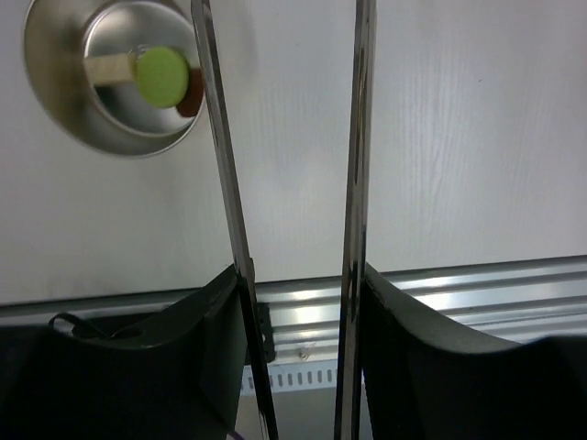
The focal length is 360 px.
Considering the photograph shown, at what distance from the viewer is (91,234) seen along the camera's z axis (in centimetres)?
33.2

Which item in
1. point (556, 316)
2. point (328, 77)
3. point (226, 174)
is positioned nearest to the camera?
point (328, 77)

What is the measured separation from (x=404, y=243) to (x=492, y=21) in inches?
7.85

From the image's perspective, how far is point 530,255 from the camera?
0.36 meters

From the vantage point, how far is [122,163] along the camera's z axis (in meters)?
0.31

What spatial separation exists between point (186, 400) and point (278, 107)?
10.35 inches

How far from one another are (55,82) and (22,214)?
13.9 centimetres

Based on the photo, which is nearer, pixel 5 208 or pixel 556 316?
pixel 5 208

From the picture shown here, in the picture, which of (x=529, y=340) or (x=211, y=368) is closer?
(x=211, y=368)

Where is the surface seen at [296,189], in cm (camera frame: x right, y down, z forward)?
(-0.1, -2.8, 32.5)

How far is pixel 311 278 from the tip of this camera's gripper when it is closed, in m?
0.21

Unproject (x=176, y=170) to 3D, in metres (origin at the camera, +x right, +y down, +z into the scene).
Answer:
(-0.107, -0.044, 0.314)

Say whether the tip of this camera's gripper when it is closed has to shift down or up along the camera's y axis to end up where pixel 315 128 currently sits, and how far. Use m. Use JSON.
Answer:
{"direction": "up", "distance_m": 0.098}

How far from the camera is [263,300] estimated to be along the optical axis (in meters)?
0.36

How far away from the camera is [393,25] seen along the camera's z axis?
11.02 inches

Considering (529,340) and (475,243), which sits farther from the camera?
(529,340)

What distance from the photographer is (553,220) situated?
34.5cm

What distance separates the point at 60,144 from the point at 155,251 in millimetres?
122

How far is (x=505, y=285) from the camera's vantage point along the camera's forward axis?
0.37 metres

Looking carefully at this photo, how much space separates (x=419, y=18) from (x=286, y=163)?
15.6cm

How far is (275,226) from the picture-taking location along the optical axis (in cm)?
33.7

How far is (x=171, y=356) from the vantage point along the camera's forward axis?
63mm

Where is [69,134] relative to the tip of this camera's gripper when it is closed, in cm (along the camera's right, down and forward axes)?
(-15.3, -7.7, 8.7)

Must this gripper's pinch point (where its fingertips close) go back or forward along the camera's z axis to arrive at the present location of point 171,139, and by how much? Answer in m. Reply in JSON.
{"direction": "forward", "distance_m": 0.128}

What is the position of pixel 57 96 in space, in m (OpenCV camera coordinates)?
(-0.170, -0.088, 0.250)

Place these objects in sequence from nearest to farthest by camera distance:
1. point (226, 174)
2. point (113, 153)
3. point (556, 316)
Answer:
point (113, 153) → point (226, 174) → point (556, 316)

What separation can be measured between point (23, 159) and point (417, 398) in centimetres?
36.3
